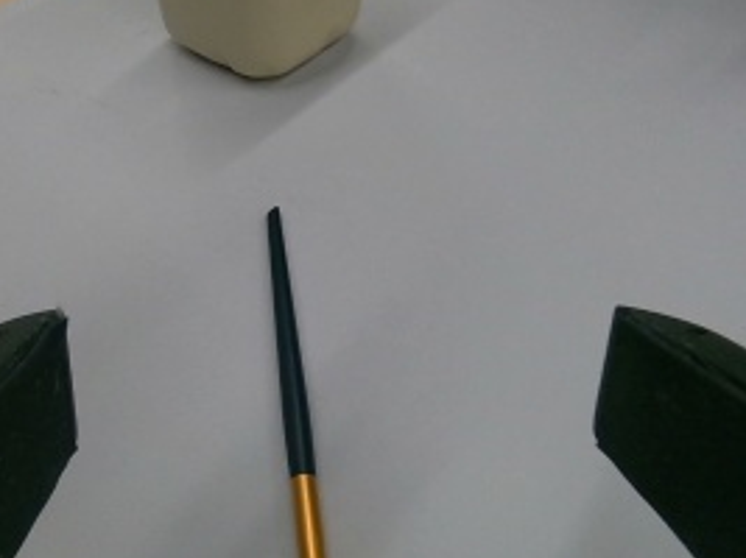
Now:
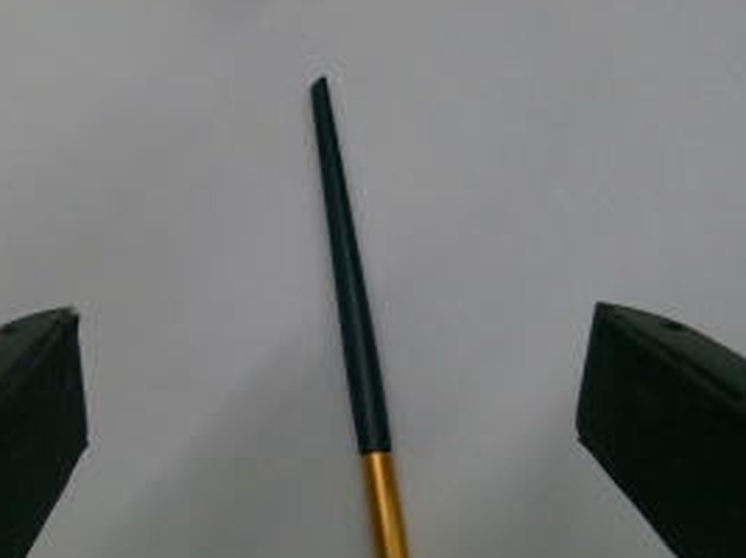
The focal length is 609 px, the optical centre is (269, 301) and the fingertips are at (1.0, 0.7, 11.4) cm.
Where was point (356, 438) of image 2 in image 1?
[288, 465]
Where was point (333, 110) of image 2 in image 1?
[283, 229]
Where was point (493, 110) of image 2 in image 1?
[404, 233]
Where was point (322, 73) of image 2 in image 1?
[276, 205]
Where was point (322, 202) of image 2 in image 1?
[270, 290]
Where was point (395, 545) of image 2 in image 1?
[314, 549]
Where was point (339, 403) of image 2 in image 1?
[277, 444]
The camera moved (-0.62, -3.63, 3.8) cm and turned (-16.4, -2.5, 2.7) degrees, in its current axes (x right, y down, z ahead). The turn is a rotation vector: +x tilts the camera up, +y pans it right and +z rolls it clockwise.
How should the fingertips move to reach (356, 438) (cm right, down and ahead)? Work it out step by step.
In image 1: (288, 465)
Lens distortion: small
Corrected for the turn = (288, 465) rotated by (16.4, 2.5, -2.7) degrees = (317, 285)
Disparity in y = 285 - 438 = -153 px
Pixels from centre = 285 - 301 = -16 px
Depth = (focal length * move down - pixels from centre * move ahead) / disparity = (609 * (-3.63) - (-16) * 3.8) / (-153) = (-2210.67 - (-60.8)) / (-153) = -2149.87 / (-153) = 14.1 cm
Right of the camera = (x - centre x) * depth / focal length = (356 - 269) * 14.1 / 609 = 2.0 cm
Down from the camera = (y - centre y) * depth / focal length = (438 - 301) * 14.1 / 609 = 3.2 cm
Offset = (right, down, depth) - fingertips = (2.0, 3.2, 14.1) - (1.0, 0.7, 11.4) = (1.0, 2.5, 2.7) cm
Between the fingers? no
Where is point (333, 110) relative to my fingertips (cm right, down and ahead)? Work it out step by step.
In image 1: (283, 229)
Lens distortion: small
Corrected for the turn = (283, 229) rotated by (16.4, 2.5, -2.7) degrees = (304, 39)
Disparity in y = 39 - 110 = -71 px
Pixels from centre = 39 - 301 = -262 px
Depth = (focal length * move down - pixels from centre * move ahead) / disparity = (609 * (-3.63) - (-262) * 3.8) / (-71) = (-2210.67 - (-995.6)) / (-71) = -1215.07 / (-71) = 17.1 cm
Right of the camera = (x - centre x) * depth / focal length = (333 - 269) * 17.1 / 609 = 1.8 cm
Down from the camera = (y - centre y) * depth / focal length = (110 - 301) * 17.1 / 609 = -5.4 cm
Offset = (right, down, depth) - fingertips = (1.8, -5.4, 17.1) - (1.0, 0.7, 11.4) = (0.8, -6.1, 5.7) cm
Between the fingers? no
